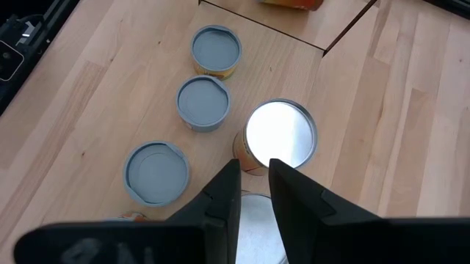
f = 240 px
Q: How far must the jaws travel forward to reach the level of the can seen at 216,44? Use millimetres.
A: 228 millimetres more.
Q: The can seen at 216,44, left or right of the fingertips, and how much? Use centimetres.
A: 3.8 centimetres left, more or less.
